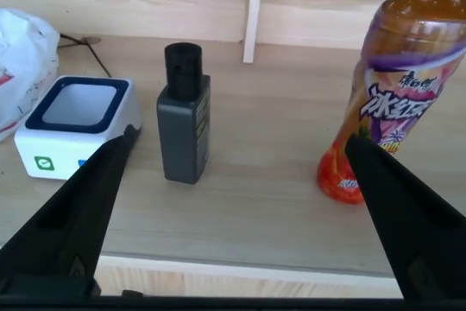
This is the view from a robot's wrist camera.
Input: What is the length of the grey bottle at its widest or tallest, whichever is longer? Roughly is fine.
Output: 14 cm
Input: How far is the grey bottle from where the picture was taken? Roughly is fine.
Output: 25 cm
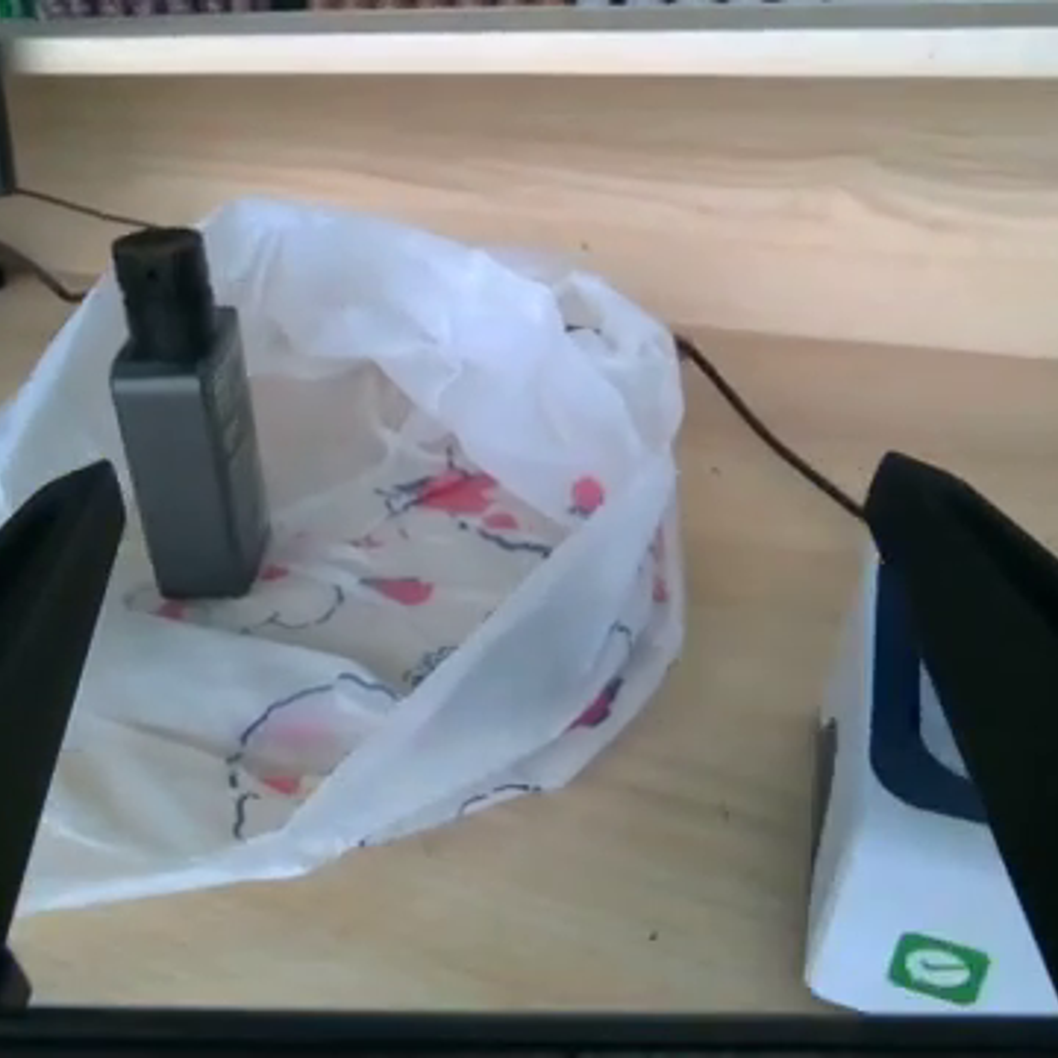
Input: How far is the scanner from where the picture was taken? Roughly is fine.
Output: 21 cm
